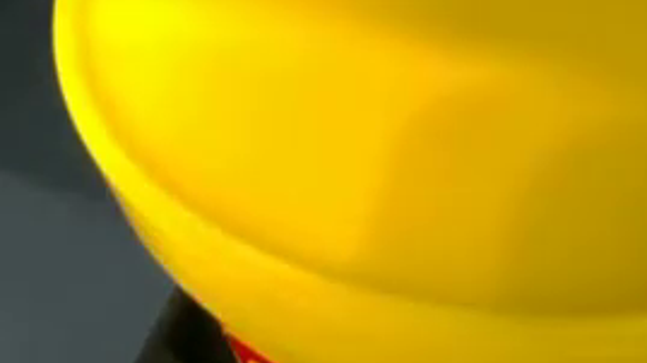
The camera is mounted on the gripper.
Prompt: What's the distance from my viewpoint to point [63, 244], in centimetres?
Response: 31

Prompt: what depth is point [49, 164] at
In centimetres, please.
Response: 33

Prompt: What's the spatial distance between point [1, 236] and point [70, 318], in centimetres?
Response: 5

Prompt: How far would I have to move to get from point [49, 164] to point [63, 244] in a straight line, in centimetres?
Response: 4

